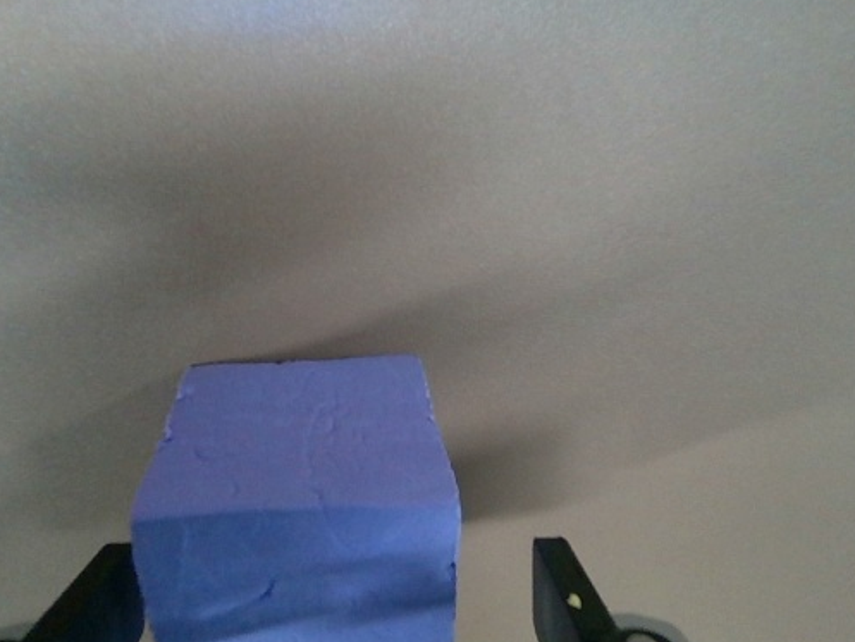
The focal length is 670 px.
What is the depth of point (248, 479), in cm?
12.0
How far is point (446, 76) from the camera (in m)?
0.140
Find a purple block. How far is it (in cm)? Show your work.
Position in the image: (296, 505)
Endpoints: (133, 536), (458, 536)
Apparent size = 458 - 133 = 325 px
True size: about 5.5 cm
Depth = focal length * true size / apparent size = 670 * 5.5 / 325 = 11.3 cm
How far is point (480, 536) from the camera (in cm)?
18.8
